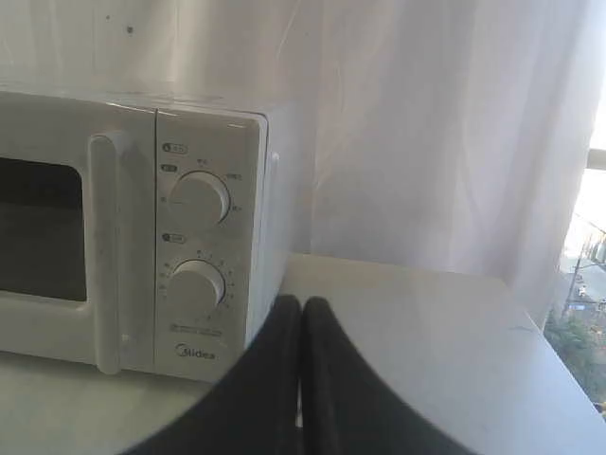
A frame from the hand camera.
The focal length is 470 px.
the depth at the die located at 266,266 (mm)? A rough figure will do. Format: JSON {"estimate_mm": null}
Find the white curtain and give the pixel. Format: JSON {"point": [427, 124]}
How far away does the surface at 237,293 sit from the point where this was shot (mm)? A rough figure will do. Format: JSON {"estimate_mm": 381}
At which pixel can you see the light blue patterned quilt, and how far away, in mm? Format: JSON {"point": null, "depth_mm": null}
